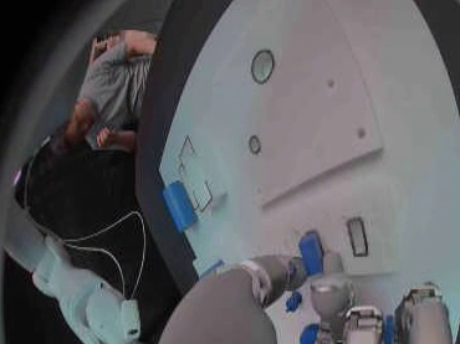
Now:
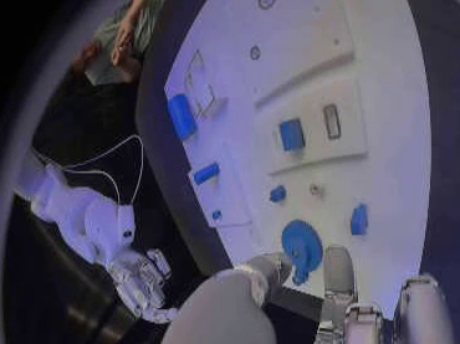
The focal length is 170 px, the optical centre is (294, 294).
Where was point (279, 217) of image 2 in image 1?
[295, 320]
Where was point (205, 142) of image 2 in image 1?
[208, 236]
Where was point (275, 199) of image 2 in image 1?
[292, 310]
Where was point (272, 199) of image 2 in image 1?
[289, 310]
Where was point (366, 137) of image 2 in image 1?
[397, 252]
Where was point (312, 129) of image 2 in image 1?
[333, 244]
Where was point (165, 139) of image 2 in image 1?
[166, 222]
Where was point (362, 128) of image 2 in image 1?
[394, 244]
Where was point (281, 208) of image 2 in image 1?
[298, 312]
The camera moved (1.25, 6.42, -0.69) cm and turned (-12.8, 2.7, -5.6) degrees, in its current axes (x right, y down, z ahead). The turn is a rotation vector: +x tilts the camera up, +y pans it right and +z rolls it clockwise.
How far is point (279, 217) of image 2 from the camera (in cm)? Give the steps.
In image 1: (295, 320)
Lens distortion: too large to triangulate
Estimated depth ≈ 23.4 cm
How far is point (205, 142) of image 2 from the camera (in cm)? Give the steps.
In image 1: (208, 236)
Lens distortion: too large to triangulate
Estimated depth ≈ 20.7 cm
